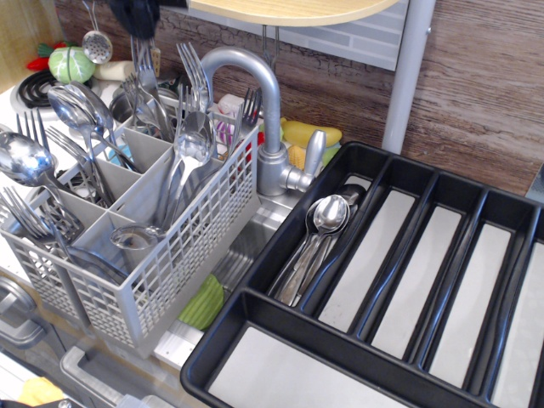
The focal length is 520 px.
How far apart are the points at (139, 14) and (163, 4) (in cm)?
2.3
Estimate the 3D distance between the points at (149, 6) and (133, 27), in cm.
4.6
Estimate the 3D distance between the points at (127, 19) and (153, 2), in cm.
3.1
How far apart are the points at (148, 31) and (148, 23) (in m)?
0.012
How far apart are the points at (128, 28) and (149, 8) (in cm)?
4.2
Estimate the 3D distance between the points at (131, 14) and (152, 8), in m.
0.033
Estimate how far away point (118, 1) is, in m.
0.434
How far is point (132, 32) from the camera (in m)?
0.474
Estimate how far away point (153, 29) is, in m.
0.464
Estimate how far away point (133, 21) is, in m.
0.471
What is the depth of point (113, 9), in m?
0.445
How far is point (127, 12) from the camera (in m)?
0.455
